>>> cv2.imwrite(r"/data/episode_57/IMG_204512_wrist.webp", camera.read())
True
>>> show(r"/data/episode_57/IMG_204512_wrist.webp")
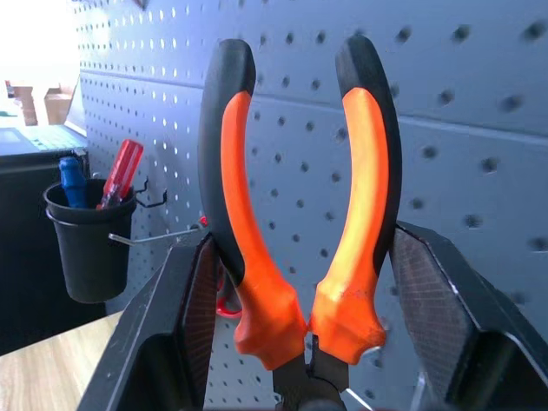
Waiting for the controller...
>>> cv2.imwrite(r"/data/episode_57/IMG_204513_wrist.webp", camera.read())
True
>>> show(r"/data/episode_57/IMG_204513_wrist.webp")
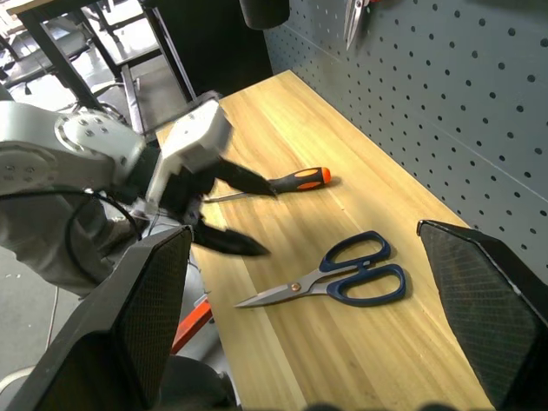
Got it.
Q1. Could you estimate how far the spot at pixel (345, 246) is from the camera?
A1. around 38.6cm

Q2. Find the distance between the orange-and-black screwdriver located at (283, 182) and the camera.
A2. around 45.5cm

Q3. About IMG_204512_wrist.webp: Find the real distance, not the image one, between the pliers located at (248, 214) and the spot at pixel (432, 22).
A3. around 11.7cm

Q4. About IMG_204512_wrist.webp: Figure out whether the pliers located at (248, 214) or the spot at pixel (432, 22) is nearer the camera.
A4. the pliers located at (248, 214)

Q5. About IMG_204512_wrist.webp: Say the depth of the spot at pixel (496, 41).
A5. around 12.5cm

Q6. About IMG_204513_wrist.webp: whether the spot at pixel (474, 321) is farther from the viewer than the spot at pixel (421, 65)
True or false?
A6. false

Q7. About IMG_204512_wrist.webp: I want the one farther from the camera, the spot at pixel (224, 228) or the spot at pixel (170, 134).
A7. the spot at pixel (170, 134)

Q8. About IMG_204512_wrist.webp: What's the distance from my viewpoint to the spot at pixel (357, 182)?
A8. around 9.2cm

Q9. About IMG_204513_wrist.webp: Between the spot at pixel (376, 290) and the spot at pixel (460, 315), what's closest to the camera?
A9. the spot at pixel (460, 315)

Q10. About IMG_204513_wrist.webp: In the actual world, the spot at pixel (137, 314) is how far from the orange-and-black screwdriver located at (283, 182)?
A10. around 39.2cm

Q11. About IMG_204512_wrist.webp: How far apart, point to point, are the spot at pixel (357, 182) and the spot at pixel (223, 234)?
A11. around 3.8cm

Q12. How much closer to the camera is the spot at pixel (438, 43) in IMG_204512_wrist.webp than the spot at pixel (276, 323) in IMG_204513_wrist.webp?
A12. 20.9cm

